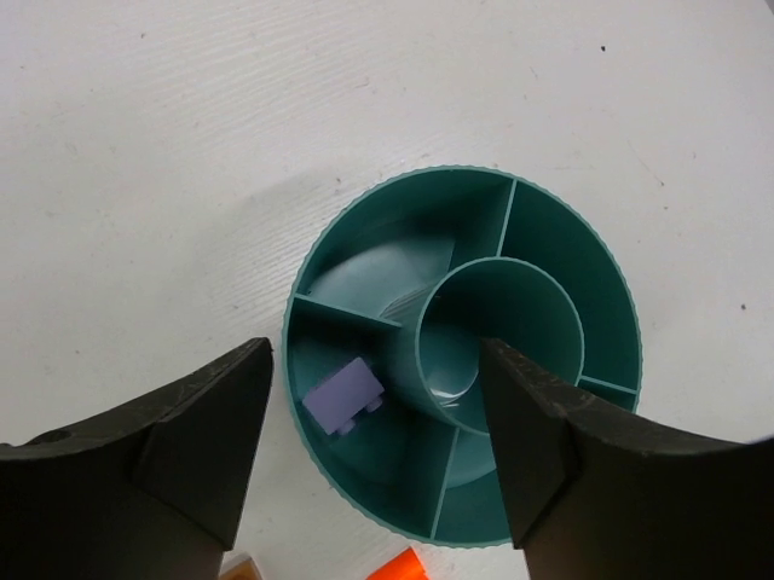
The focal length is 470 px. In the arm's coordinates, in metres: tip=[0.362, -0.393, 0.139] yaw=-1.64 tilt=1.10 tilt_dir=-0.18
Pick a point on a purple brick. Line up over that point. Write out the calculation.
Purple brick: at (353, 389)
Spot straight below the gripper: (350, 360)
Offset right in the picture ≈ 0.002 m
Offset up in the picture ≈ -0.013 m
Picture right, in the arm's axes = (cos(yaw), sin(yaw)) = (cos(-1.64), sin(-1.64)) = (-0.069, -0.998)
Picture up, in the arm's axes = (-sin(yaw), cos(yaw)) = (0.998, -0.069)
Move = offset right · picture right + offset up · picture up = 0.002 · (-0.069, -0.998) + (-0.013) · (0.998, -0.069) = (-0.013, -0.001) m
Target = tip + move = (0.362, -0.393) + (-0.013, -0.001) = (0.349, -0.394) m
Length of the move = √((-0.013)² + (-0.001)²) = 0.013 m
Already lined up (within 0.02 m)? 0.013 < 0.02, so yes
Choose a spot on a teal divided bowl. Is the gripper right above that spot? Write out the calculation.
Teal divided bowl: at (450, 256)
Spot straight below the gripper: (350, 360)
Offset right in the picture ≈ 0.060 m
Offset up in the picture ≈ 0.059 m
Picture right, in the arm's axes = (cos(yaw), sin(yaw)) = (cos(-1.64), sin(-1.64)) = (-0.069, -0.998)
Picture up, in the arm's axes = (-sin(yaw), cos(yaw)) = (0.998, -0.069)
Move = offset right · picture right + offset up · picture up = 0.060 · (-0.069, -0.998) + 0.059 · (0.998, -0.069) = (0.055, -0.064) m
Target = tip + move = (0.362, -0.393) + (0.055, -0.064) = (0.417, -0.457) m
Length of the move = √(0.055² + (-0.064)²) = 0.084 m
Lined up (within 0.02 m)? 0.084 ≥ 0.02, so no
